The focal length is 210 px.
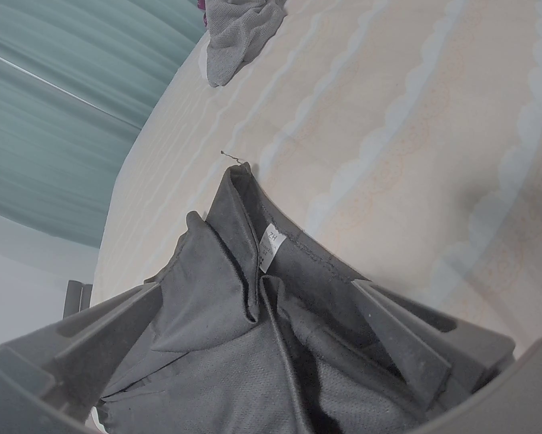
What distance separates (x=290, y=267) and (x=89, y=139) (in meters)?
1.884

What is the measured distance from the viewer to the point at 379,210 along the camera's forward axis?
110 mm

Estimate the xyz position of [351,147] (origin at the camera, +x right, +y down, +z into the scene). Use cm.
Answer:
(5.5, -4.5, 13.0)

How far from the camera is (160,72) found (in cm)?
110.3

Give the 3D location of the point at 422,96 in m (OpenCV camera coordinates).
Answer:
(0.097, -0.070, 0.100)

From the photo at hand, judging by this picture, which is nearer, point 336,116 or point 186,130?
point 336,116

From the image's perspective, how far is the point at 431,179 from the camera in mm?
93

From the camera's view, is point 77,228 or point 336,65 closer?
point 336,65

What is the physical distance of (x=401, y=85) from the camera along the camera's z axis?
0.111m

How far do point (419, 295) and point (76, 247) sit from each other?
286.1cm

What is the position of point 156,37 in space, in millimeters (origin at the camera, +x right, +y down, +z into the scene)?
(-743, -1155, 921)

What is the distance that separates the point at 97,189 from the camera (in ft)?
5.017

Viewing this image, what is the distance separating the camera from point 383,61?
0.398 ft

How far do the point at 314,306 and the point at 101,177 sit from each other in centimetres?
207.3

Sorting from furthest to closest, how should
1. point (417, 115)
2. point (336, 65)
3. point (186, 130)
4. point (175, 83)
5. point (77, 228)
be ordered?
point (77, 228), point (175, 83), point (186, 130), point (336, 65), point (417, 115)

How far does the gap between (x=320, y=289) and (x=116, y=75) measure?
169.4 cm

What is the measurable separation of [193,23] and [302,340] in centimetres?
166.4

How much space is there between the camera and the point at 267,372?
4.31 inches

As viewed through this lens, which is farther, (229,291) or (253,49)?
(253,49)

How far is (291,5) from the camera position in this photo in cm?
24.6

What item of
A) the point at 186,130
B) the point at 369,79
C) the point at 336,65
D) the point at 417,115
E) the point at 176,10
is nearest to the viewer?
the point at 417,115

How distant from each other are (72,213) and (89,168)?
63.9cm

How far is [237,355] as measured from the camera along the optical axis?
12.8cm
